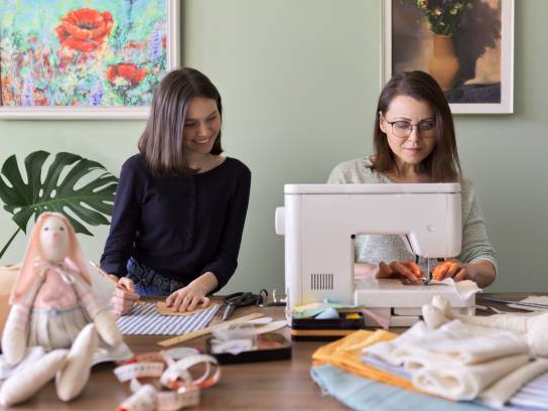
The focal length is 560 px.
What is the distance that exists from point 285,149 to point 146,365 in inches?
55.5

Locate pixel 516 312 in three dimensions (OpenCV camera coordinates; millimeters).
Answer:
(526, 233, 1208)

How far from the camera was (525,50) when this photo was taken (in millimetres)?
2066

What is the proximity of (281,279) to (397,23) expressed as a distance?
3.45ft

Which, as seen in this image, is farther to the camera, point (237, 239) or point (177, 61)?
point (177, 61)

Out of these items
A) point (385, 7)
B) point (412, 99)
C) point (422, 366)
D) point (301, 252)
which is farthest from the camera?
point (385, 7)

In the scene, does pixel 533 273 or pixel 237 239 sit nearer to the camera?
pixel 237 239

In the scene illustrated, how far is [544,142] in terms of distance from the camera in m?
2.09

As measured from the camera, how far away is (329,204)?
1150mm

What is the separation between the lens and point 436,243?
116cm

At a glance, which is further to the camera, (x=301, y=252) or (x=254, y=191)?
(x=254, y=191)

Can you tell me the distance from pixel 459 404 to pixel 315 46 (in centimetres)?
164

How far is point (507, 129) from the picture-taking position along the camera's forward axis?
2081 mm

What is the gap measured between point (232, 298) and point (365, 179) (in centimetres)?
68

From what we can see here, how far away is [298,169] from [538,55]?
3.24ft

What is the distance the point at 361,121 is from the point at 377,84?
0.15 metres

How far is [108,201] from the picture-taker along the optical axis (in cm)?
197

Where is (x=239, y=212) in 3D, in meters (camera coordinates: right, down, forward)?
(-0.11, 0.02, 1.80)

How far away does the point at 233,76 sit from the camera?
2115mm

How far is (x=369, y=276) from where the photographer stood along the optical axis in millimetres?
1286

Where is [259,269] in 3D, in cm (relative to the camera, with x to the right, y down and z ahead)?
(-6, 25, 217)

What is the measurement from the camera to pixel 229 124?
7.00 ft

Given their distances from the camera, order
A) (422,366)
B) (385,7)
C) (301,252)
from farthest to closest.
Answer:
1. (385,7)
2. (301,252)
3. (422,366)
